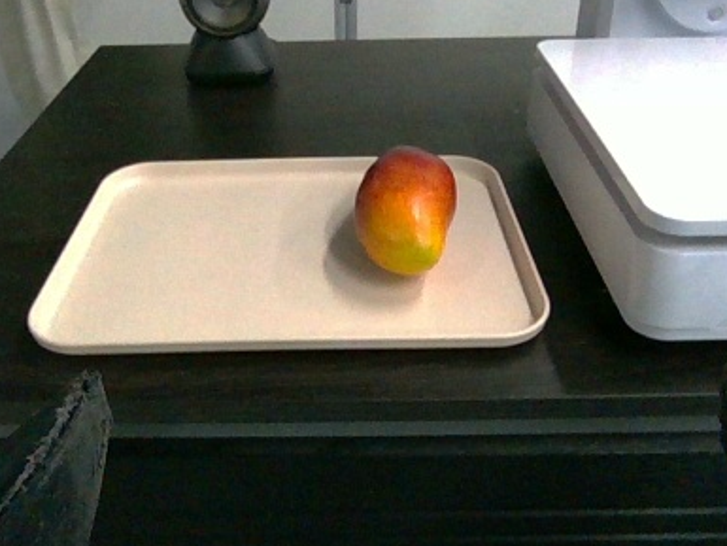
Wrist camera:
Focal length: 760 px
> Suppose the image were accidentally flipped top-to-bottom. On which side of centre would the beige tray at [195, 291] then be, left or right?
left
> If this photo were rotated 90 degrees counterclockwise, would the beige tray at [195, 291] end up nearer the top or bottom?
bottom
